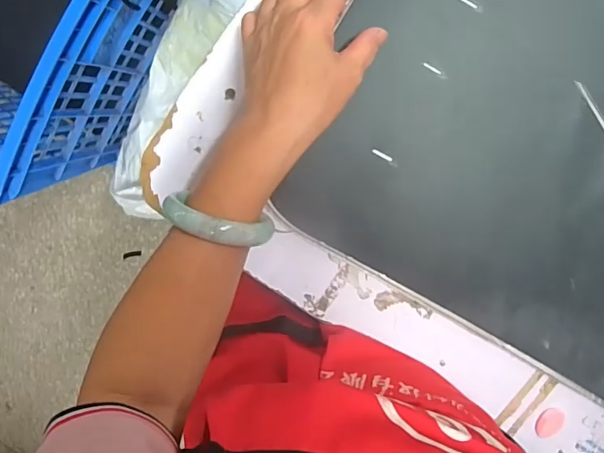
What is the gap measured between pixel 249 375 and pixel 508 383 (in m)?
0.237

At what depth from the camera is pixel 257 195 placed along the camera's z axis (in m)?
0.304

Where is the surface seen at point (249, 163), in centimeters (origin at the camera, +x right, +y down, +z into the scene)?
(-3.1, -3.8, 29.8)

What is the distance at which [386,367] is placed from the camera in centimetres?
37.4

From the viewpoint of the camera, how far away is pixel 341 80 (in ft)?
1.009

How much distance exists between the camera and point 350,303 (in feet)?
1.320

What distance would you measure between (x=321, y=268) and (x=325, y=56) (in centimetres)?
17.2

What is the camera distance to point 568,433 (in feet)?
1.379

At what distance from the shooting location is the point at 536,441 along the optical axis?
42.2 centimetres

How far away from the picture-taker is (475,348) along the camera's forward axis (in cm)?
40.6

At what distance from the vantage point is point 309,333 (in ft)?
1.400

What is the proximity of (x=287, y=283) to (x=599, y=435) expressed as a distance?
371 mm

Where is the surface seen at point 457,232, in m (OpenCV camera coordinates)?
(0.124, 0.004, 0.381)

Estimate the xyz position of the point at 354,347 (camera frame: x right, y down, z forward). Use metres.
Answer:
(0.042, 0.096, 0.384)

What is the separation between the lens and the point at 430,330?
1.327 feet
